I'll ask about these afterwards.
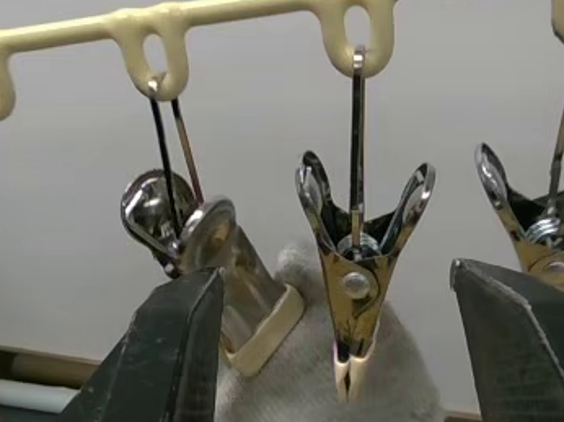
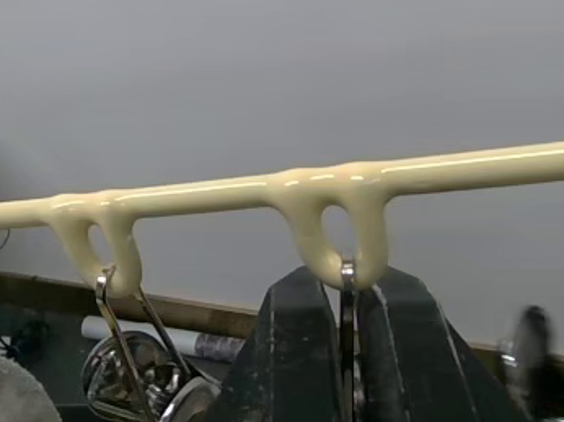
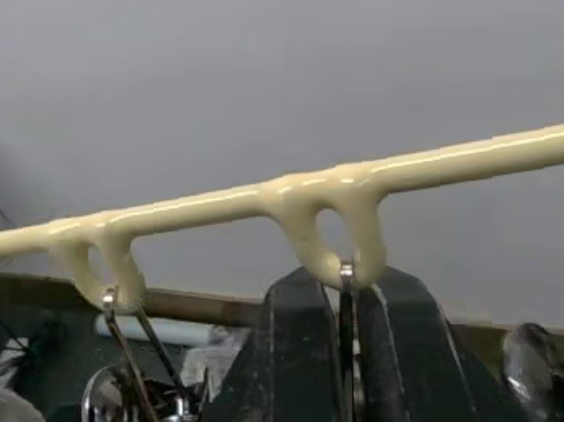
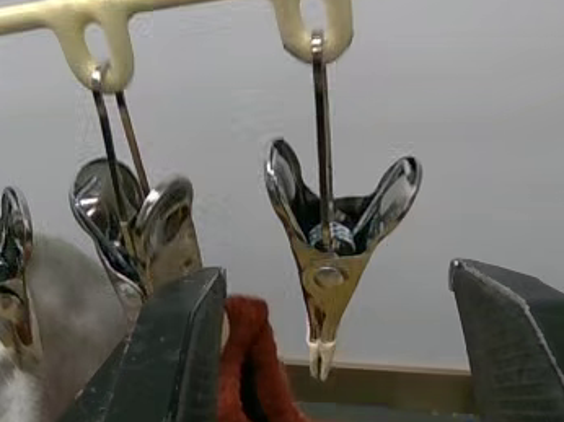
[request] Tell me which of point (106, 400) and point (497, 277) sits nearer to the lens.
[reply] Point (106, 400), by the look of it.
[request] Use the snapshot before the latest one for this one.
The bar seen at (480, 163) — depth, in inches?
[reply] The bar seen at (480, 163) sits about 3.2 inches away.
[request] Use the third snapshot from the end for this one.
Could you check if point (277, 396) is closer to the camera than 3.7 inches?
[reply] Yes
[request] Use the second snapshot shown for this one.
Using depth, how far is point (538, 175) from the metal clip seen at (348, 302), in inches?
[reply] About 1.2 inches.
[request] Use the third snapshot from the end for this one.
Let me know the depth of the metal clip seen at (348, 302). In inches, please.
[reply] 3.5 inches, roughly.
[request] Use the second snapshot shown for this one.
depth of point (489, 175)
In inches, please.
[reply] Depth: 3.1 inches.
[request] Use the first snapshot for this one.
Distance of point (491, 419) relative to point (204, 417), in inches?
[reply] About 1.7 inches.
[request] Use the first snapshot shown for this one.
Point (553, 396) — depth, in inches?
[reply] Somewhere near 2.8 inches.
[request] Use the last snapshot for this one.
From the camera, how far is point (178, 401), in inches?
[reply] 2.7 inches, roughly.
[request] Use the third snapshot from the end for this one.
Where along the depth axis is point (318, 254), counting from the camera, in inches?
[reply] Around 3.5 inches.
